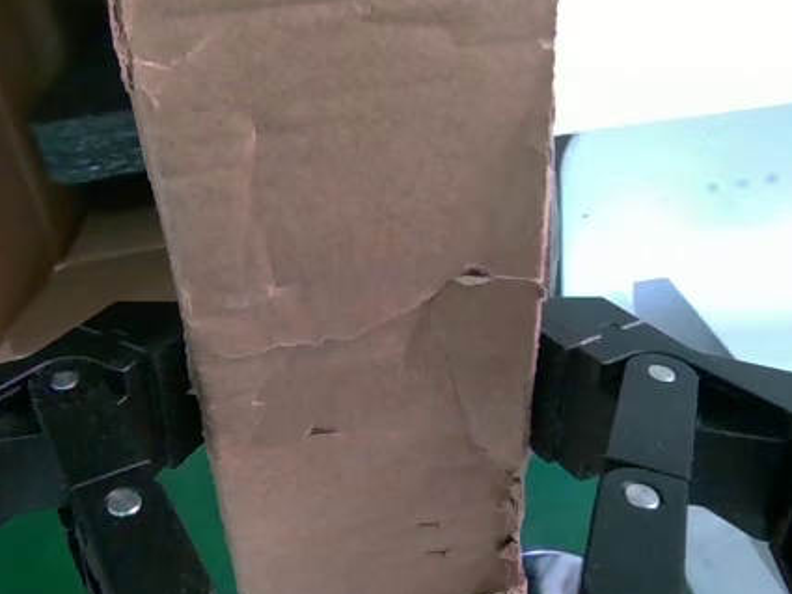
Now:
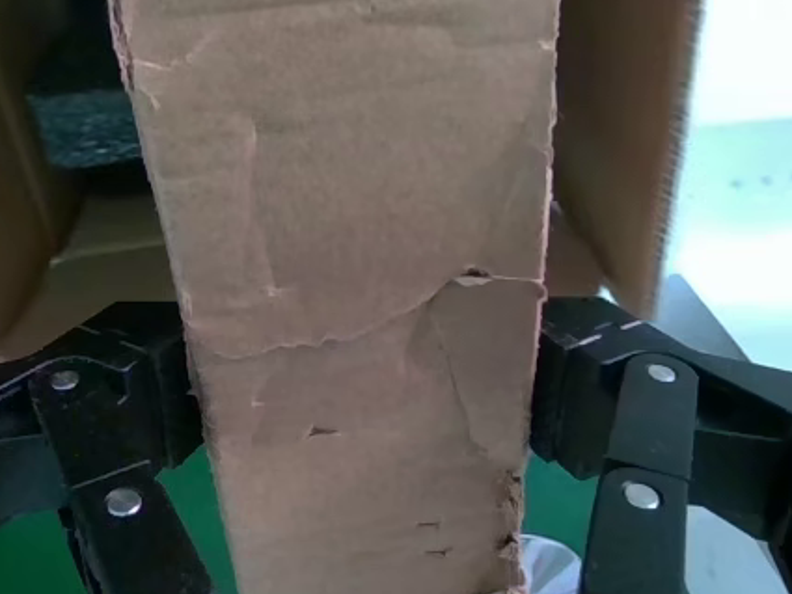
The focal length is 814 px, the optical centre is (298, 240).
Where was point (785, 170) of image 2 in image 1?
[760, 172]
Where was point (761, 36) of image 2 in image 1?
[681, 42]
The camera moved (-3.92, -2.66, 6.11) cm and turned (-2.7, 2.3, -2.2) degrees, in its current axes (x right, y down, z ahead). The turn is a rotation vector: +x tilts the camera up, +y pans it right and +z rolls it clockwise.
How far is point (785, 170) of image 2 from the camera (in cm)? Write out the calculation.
In image 1: (760, 172)
Lens distortion: small
Corrected for the turn = (760, 172) rotated by (2.7, -2.3, 2.2) degrees = (723, 152)
Shift in x = 723 - 785 = -62 px
Pixels from centre = 723 - 298 = 425 px
Depth = (focal length × move right - pixels from centre × move ahead) / shift = (814 × (-3.92) - 425 × 6.11) / (-62) = (-3190.88 - 2596.75) / (-62) = -5787.63 / (-62) = 93.3 cm
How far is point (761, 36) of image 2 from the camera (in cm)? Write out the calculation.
In image 1: (681, 42)
Lens distortion: small
Corrected for the turn = (681, 42) rotated by (2.7, -2.3, 2.2) degrees = (654, 19)
Shift in x = 654 - 761 = -107 px
Pixels from centre = 654 - 298 = 356 px
Depth = (focal length × move right - pixels from centre × move ahead) / shift = (814 × (-3.92) - 356 × 6.11) / (-107) = (-3190.88 - 2175.16) / (-107) = -5366.04 / (-107) = 50.1 cm
